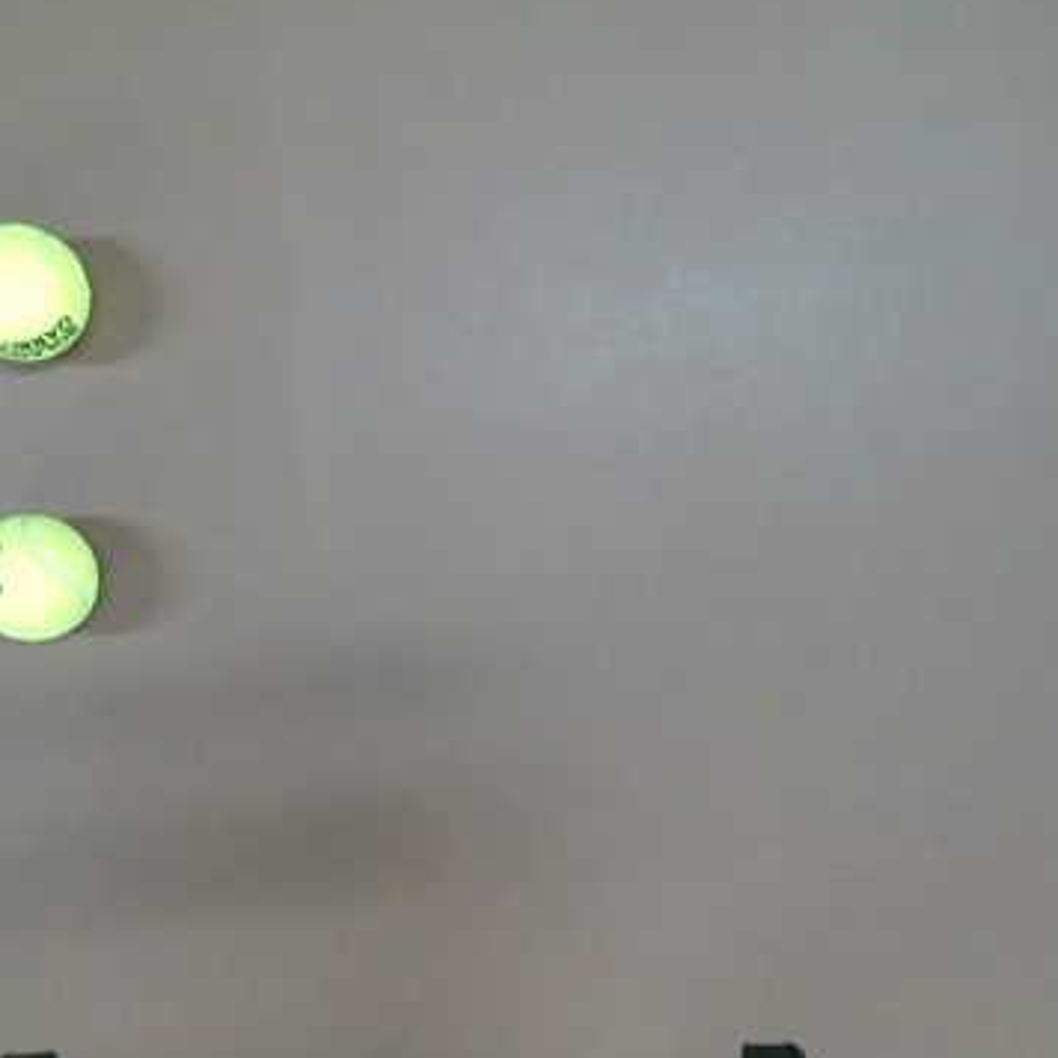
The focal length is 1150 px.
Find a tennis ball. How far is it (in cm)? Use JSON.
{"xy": [19, 286], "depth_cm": 56.7}
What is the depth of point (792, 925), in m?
0.682
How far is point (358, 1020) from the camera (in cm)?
69.4
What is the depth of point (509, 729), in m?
0.664
